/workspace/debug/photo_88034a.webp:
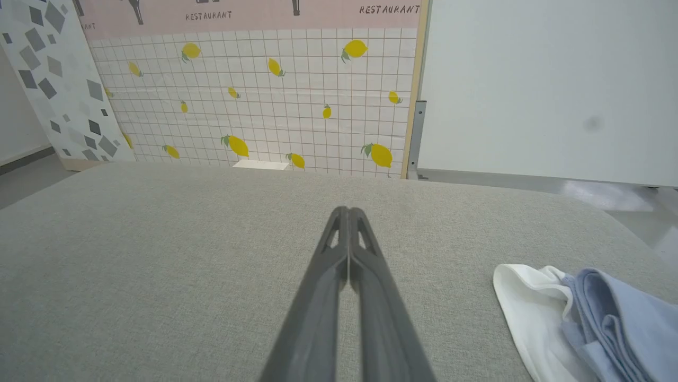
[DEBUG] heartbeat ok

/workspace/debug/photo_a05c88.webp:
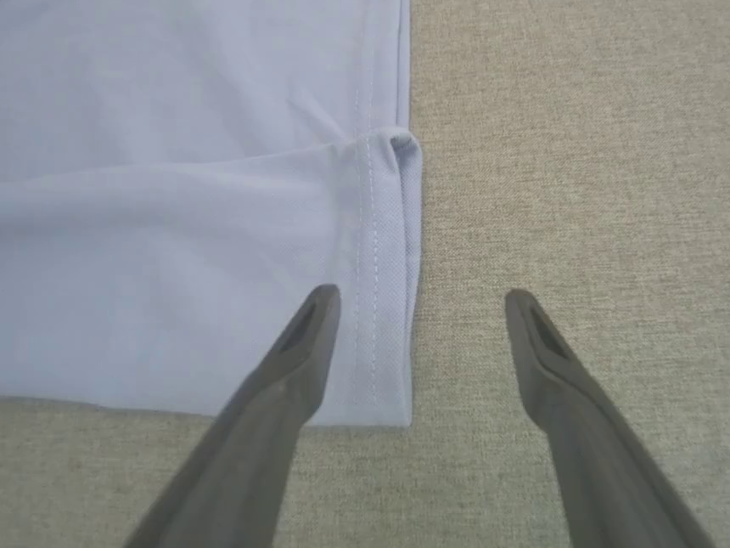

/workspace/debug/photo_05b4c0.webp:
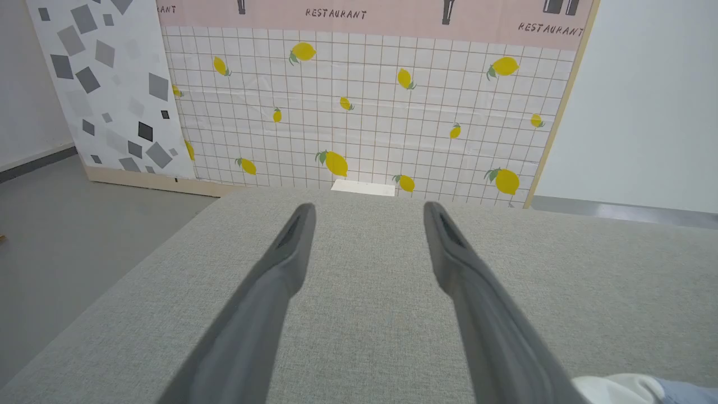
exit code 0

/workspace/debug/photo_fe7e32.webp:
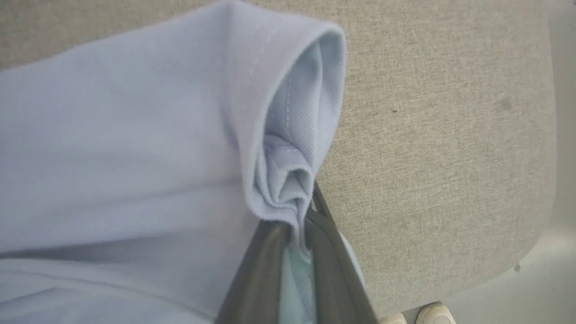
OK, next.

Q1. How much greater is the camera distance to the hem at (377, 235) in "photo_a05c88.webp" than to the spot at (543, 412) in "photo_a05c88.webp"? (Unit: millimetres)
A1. 74 millimeters

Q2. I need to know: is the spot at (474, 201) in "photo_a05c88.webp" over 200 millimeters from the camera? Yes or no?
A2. no

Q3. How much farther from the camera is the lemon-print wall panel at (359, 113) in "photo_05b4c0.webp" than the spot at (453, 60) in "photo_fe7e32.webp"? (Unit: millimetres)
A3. 772 millimeters

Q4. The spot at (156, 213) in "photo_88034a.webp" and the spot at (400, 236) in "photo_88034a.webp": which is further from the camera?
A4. the spot at (156, 213) in "photo_88034a.webp"

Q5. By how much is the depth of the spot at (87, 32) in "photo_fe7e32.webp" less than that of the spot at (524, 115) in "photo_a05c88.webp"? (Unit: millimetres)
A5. 58 millimeters

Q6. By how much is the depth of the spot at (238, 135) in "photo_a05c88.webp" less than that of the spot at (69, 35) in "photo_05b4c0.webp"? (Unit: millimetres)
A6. 711 millimeters

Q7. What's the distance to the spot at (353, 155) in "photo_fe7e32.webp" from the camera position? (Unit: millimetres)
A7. 132 millimeters

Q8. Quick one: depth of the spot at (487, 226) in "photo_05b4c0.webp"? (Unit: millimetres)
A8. 396 millimeters

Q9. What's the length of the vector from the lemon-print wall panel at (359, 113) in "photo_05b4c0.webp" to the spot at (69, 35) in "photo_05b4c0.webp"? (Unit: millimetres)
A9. 1054 millimeters

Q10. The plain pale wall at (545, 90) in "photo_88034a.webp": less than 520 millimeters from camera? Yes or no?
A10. no

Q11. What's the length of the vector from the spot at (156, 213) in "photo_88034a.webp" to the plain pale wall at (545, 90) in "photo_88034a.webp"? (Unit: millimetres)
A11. 1187 millimeters

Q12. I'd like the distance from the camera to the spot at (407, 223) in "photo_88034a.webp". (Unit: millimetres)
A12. 359 millimeters

